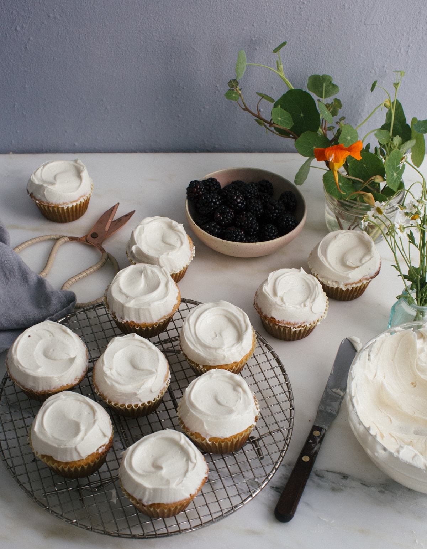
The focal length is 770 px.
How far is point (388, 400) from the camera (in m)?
0.77
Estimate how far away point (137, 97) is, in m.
1.00
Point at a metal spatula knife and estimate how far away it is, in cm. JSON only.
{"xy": [317, 431], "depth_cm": 76.8}
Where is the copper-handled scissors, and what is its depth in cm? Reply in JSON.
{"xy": [88, 239], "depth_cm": 94.4}
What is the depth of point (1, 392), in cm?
78.4
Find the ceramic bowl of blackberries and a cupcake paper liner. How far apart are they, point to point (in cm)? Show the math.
Ceramic bowl of blackberries: at (244, 211), depth: about 92.6 cm
Cupcake paper liner: at (162, 507), depth: about 69.3 cm
Gap in the image plane: about 29.6 cm
Depth gap = 92.6 - 69.3 = 23.3 cm
Distance = sqrt(gap in the image plane^2 + depth gap^2) = sqrt(29.6^2 + 23.3^2) = 37.7 cm
